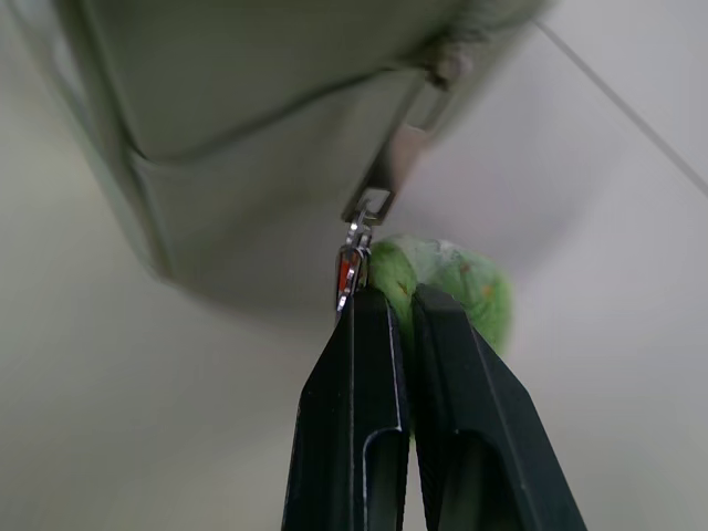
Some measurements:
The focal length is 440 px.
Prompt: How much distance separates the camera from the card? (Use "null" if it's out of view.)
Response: null

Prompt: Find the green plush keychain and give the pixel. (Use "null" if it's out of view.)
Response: x=458, y=281

